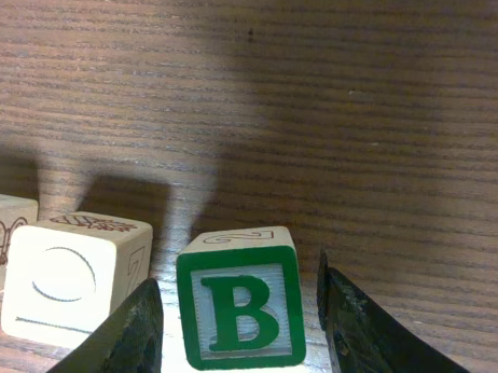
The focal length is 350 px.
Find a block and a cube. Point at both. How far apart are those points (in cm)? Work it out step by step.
Block: pixel (238, 276), depth: about 8.4 cm
Cube: pixel (80, 253), depth: about 9.0 cm
Difference across the image: about 4.1 cm
Depth difference = 9.0 - 8.4 = 0.6 cm
Distance = sqrt(difference across the image^2 + depth difference^2) = sqrt(4.1^2 + 0.6^2) = 4.1 cm
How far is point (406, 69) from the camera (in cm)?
10.9
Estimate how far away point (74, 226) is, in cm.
9.7
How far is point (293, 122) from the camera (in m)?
0.113
